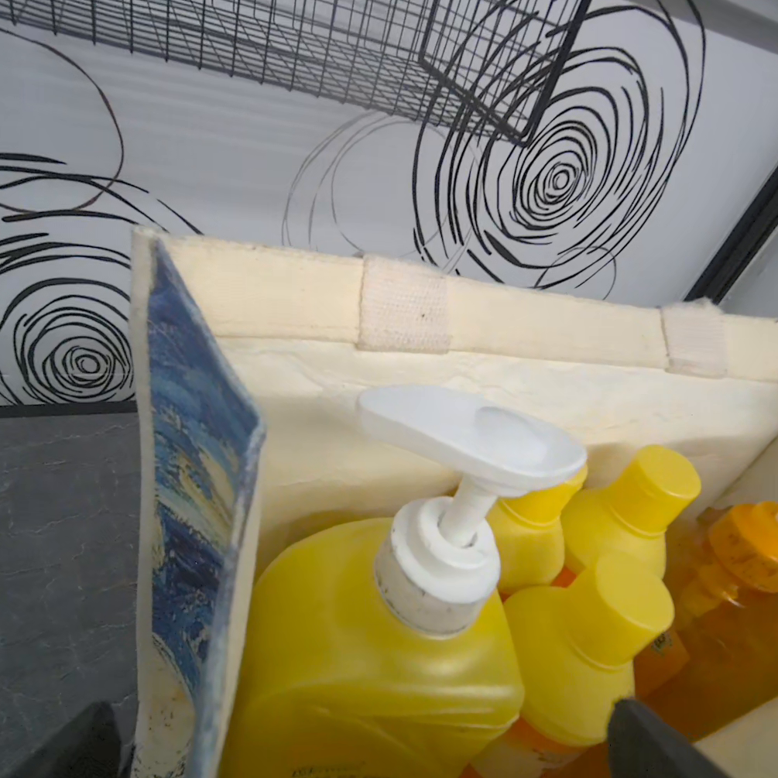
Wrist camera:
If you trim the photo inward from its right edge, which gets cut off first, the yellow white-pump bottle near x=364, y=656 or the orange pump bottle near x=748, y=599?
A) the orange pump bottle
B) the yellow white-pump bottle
A)
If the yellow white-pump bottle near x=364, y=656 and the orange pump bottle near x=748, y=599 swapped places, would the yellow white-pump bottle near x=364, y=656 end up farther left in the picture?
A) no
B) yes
A)
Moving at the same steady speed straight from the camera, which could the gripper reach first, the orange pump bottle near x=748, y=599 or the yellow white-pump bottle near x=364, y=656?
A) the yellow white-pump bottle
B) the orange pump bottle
A)
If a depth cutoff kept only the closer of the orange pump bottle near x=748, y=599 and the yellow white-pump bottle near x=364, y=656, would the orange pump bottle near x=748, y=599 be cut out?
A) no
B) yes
B)
